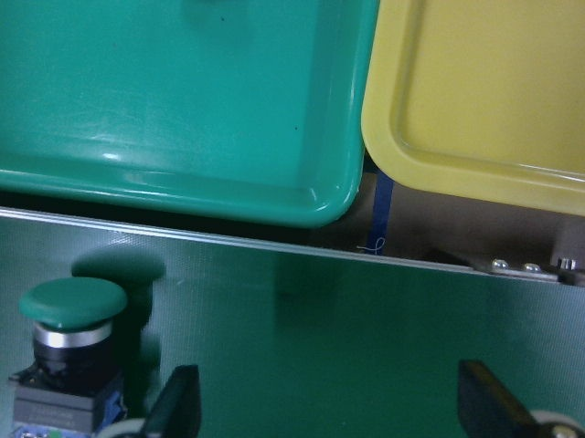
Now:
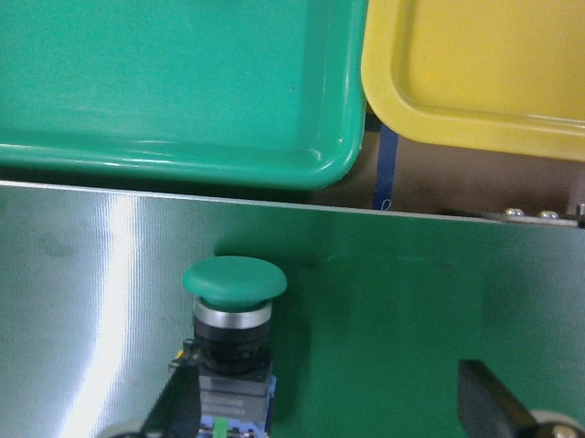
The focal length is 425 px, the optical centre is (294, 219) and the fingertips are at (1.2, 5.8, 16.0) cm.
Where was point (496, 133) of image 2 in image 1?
[490, 184]
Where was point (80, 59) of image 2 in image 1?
[94, 92]
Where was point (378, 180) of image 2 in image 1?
[374, 219]
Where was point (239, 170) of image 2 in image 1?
[240, 206]
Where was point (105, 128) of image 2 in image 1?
[114, 157]
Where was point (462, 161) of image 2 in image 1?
[454, 205]
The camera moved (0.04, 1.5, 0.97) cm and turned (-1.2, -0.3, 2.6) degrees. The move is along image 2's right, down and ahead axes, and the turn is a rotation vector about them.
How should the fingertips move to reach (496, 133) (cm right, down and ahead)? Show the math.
In image 1: (490, 184)
Lens distortion: small
Without the rotation = (490, 184) rotated by (1.2, 0.3, -2.6) degrees = (491, 166)
Shift in y = 166 − 133 = 33 px
Pixels from centre = 166 − 219 = -53 px
Depth = (focal length × move down − pixels from centre × move ahead) ÷ shift = (425 × 1.5 − (-53) × 0.97) ÷ 33 = (637.5 − (-51.41)) ÷ 33 = 688.91 ÷ 33 = 20.9 cm
Right of the camera = (x − centre x) × depth ÷ focal length = (496 − 294) × 20.9 ÷ 425 = 9.9 cm
Down from the camera = (y − centre y) × depth ÷ focal length = (133 − 219) × 20.9 ÷ 425 = -4.2 cm
Offset = (right, down, depth) − fingertips = (9.9, -4.2, 20.9) − (1.2, 5.8, 16.0) = (8.7, -10.0, 4.9) cm
Is that point where the fingertips would close? no
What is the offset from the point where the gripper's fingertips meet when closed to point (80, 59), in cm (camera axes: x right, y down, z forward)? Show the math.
In image 1: (94, 92)
Lens distortion: small
Without the rotation = (94, 92) rotated by (1.2, 0.3, -2.6) degrees = (90, 92)
Shift in y = 92 − 59 = 33 px
Pixels from centre = 92 − 219 = -127 px
Depth = (focal length × move down − pixels from centre × move ahead) ÷ shift = (425 × 1.5 − (-127) × 0.97) ÷ 33 = (637.5 − (-123.19)) ÷ 33 = 760.69 ÷ 33 = 23.1 cm
Right of the camera = (x − centre x) × depth ÷ focal length = (80 − 294) × 23.1 ÷ 425 = -11.6 cm
Down from the camera = (y − centre y) × depth ÷ focal length = (59 − 219) × 23.1 ÷ 425 = -8.7 cm
Offset = (right, down, depth) − fingertips = (-11.6, -8.7, 23.1) − (1.2, 5.8, 16.0) = (-12.8, -14.5, 7.1) cm
Is that point where the fingertips would close? no
